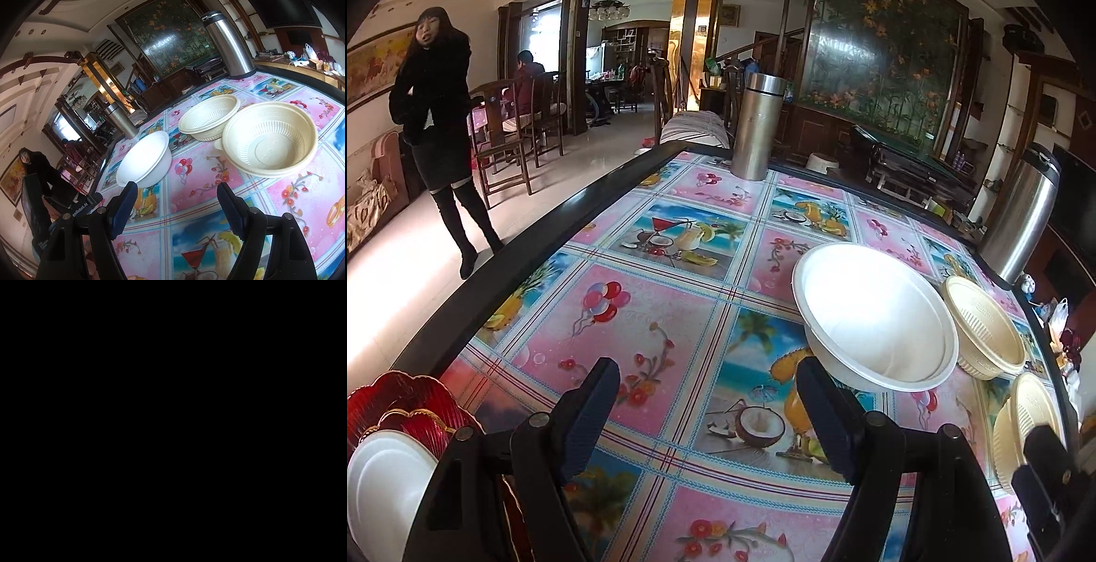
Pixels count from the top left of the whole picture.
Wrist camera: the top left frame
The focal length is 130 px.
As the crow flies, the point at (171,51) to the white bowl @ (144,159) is 10.8 feet.
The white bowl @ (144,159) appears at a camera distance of 1.1 feet.
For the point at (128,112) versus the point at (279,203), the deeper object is the point at (128,112).
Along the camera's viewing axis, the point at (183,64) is 9.1 feet out.
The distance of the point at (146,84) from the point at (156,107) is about 4.5 feet.
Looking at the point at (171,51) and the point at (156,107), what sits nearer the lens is the point at (156,107).
